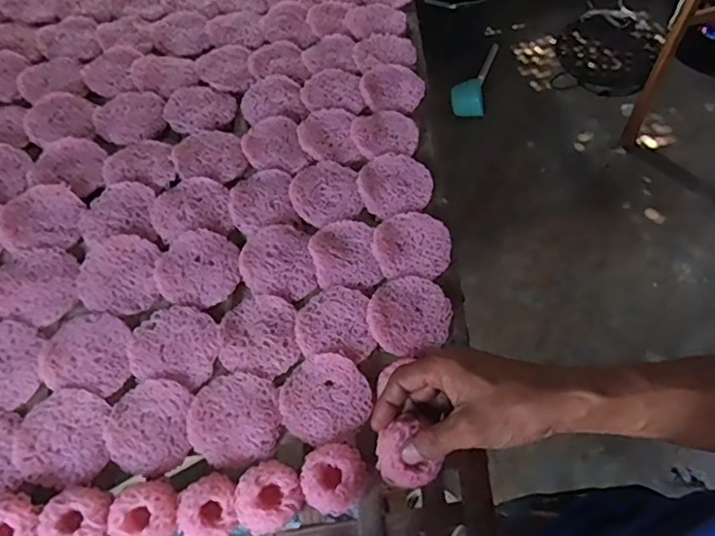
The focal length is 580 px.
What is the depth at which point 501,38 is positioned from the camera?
2.00m

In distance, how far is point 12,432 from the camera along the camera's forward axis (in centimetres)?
50.2

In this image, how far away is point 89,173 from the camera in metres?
0.61

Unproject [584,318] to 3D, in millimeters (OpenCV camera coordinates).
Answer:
(576, 127, 1436)

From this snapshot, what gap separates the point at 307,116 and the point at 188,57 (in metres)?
0.18

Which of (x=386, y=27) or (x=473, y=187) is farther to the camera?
(x=473, y=187)

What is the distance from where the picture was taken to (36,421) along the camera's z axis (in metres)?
0.50

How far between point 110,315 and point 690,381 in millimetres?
476

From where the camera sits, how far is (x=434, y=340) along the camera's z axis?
0.53 m

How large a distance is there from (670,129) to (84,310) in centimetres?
172.1

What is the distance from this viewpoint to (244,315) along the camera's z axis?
0.54 meters

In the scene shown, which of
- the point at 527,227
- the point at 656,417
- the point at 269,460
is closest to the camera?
the point at 656,417

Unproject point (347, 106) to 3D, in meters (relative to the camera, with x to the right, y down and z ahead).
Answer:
(-0.011, -0.185, 0.664)

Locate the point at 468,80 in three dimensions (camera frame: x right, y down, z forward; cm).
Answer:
(35.2, -59.4, 180.8)

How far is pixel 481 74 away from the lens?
1.82 m

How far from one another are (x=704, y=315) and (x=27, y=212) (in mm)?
1474

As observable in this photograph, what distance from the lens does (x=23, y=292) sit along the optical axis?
0.55m

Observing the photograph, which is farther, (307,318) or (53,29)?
(53,29)

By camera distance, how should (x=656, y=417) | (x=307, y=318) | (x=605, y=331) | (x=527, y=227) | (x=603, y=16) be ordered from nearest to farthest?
1. (x=656, y=417)
2. (x=307, y=318)
3. (x=605, y=331)
4. (x=527, y=227)
5. (x=603, y=16)

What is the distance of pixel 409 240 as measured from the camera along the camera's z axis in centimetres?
57.4

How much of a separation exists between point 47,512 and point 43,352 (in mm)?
138

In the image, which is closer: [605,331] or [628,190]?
[605,331]

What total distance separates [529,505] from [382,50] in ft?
1.85
